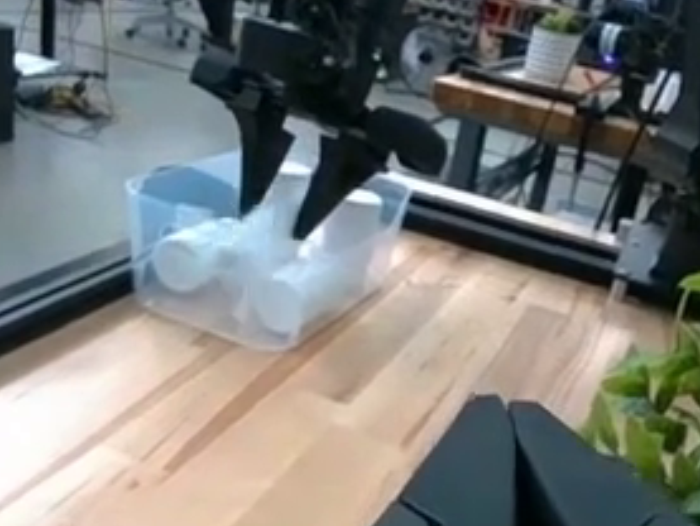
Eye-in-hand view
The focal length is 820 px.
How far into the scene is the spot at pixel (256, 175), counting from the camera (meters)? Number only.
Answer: 0.57
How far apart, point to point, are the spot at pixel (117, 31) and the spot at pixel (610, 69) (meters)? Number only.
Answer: 4.62
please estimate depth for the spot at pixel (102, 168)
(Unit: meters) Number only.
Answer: 3.89
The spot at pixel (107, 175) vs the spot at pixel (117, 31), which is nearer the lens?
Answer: spot at pixel (107, 175)
